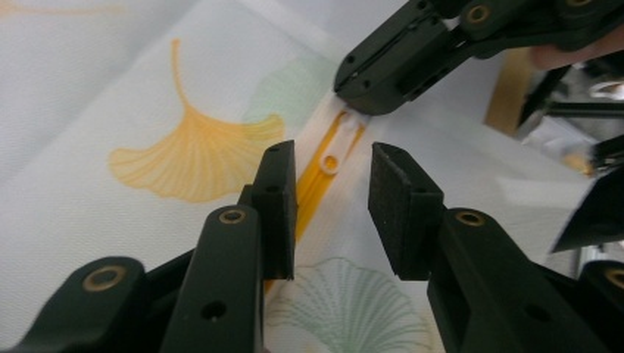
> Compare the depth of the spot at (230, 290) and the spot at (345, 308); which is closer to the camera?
the spot at (230, 290)
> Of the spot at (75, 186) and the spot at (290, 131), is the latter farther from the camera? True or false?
true
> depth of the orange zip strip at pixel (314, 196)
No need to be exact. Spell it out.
eleven centimetres
